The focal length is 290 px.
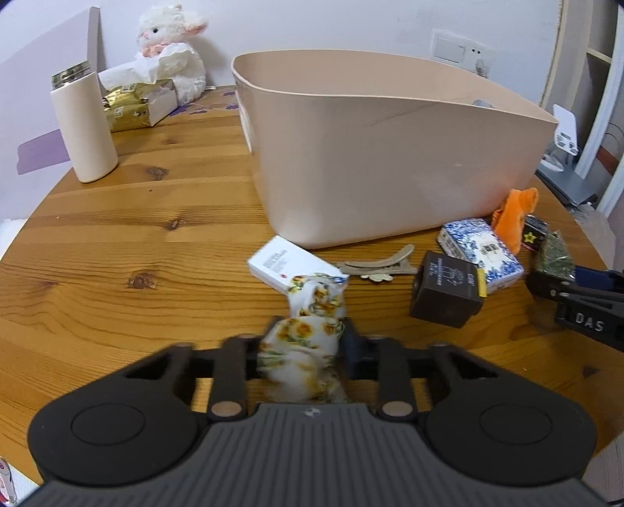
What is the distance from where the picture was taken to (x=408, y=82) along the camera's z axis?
1.027 feet

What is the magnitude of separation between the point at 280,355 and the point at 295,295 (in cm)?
3.9

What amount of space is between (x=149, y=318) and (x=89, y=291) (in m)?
0.07

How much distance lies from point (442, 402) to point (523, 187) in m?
0.27

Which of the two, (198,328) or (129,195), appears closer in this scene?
(198,328)

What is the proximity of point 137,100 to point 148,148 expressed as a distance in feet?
0.43

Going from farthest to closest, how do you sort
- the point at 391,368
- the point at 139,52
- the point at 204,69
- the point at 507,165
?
the point at 204,69 → the point at 139,52 → the point at 507,165 → the point at 391,368

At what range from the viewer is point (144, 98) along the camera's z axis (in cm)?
36.1

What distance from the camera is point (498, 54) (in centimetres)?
48.9

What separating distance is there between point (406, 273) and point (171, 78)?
1.705 feet

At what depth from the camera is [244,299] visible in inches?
7.17

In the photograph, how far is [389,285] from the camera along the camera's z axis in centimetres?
19.5

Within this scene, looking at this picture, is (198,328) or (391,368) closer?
(391,368)

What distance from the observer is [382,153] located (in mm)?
150

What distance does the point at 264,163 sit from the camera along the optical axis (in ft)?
0.54

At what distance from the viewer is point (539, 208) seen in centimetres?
28.3

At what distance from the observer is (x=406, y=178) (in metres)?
0.17

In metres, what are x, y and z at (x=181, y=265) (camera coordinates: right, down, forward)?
(-0.097, 0.009, 0.199)

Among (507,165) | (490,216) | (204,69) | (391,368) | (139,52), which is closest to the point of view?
(391,368)

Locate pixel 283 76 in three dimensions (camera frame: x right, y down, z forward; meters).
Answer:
(-0.032, -0.190, 0.269)

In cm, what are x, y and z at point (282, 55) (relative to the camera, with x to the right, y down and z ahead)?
(-3.3, -20.7, 25.3)

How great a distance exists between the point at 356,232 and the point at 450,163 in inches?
3.17
